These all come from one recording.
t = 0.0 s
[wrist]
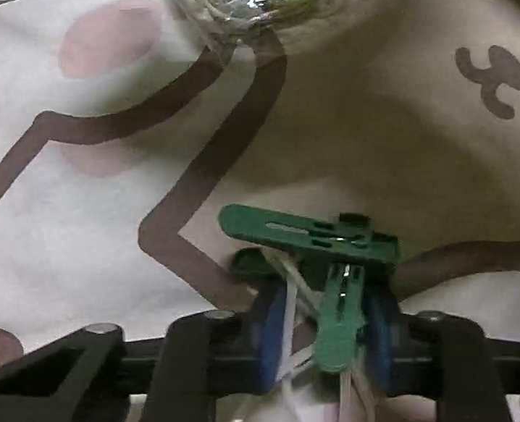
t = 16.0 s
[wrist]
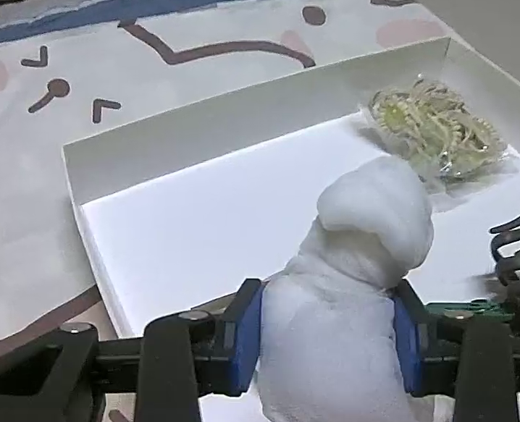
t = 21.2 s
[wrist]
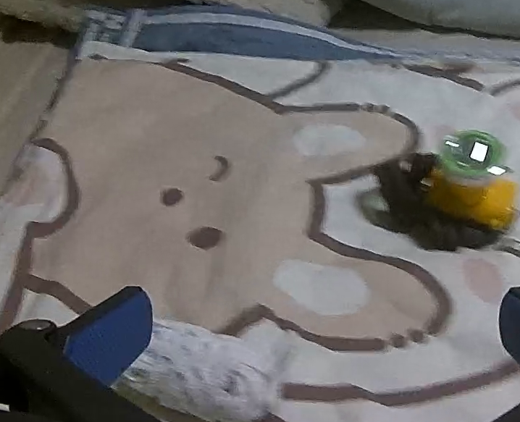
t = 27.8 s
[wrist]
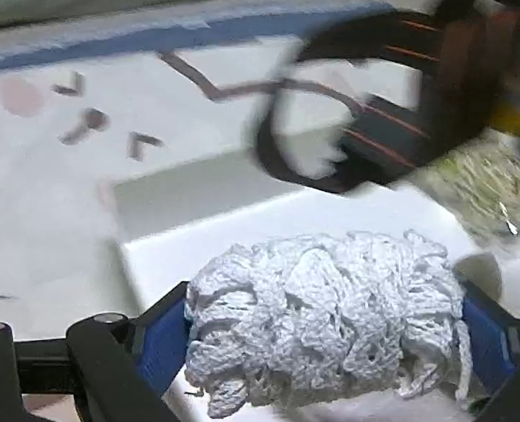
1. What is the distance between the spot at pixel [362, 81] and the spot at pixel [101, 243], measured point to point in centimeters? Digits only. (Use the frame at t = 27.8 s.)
27.0
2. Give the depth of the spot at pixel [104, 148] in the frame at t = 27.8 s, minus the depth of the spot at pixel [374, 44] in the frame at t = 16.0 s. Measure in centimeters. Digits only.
-9.7
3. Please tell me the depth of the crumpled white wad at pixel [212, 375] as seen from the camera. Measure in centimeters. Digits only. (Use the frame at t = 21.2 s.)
26.0
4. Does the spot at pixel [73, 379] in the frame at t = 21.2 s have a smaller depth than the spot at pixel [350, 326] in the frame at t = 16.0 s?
yes
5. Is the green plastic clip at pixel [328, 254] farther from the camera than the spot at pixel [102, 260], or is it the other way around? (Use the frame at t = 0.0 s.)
spot at pixel [102, 260]
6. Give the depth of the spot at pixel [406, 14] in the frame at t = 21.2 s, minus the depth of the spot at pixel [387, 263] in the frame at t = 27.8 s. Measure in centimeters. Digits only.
56.7
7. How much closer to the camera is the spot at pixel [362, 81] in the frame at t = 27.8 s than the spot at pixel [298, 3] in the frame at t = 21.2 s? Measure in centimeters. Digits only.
16.7
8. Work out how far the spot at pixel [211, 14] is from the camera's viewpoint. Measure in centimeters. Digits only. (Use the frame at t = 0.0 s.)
19.7
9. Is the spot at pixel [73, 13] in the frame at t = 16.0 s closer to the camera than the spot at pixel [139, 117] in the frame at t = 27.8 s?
no
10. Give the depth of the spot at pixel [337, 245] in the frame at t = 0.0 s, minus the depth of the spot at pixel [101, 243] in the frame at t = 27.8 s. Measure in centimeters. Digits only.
-18.6
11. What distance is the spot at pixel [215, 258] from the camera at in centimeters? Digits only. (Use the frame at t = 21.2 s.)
36.8
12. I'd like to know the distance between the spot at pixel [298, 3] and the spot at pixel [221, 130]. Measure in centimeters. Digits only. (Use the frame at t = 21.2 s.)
24.6
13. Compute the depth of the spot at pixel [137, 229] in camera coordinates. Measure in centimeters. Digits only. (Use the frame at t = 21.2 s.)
38.3
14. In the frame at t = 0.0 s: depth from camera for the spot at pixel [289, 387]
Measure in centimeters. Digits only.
14.8
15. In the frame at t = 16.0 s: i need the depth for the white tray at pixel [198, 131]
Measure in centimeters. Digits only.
35.0
